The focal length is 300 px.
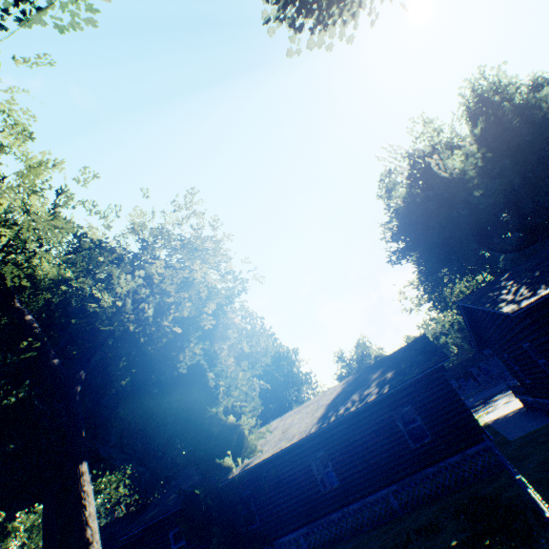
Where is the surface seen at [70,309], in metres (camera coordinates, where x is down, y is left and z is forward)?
(2.27, 13.52, 20.52)

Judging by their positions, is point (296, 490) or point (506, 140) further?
point (506, 140)

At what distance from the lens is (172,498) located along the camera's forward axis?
64.1ft

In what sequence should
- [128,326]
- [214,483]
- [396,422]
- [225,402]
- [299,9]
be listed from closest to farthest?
[299,9]
[128,326]
[396,422]
[214,483]
[225,402]

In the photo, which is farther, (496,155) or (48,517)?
(496,155)

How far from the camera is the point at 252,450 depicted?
1732 cm

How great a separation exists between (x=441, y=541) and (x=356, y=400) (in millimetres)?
6423

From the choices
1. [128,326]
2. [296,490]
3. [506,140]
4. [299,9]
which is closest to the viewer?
[299,9]

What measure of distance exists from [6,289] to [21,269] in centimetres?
230

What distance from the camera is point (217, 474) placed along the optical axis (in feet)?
60.6

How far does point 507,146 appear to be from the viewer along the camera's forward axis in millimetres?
20896

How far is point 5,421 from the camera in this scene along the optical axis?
1409 centimetres

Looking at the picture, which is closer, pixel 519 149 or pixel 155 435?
pixel 155 435

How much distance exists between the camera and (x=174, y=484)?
22.9 metres

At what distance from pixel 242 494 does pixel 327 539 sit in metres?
4.57

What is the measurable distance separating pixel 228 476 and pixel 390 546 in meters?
8.89

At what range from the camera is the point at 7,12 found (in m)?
9.58

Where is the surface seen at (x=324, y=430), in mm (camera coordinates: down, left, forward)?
(8171, -2639, 16222)

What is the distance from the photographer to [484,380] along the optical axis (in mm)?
61790

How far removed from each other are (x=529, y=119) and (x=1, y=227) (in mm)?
31666

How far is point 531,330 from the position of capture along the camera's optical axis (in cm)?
1083

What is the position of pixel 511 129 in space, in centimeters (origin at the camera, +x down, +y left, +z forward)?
(-1012, -1644, 2060)

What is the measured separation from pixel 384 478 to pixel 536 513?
7310 millimetres
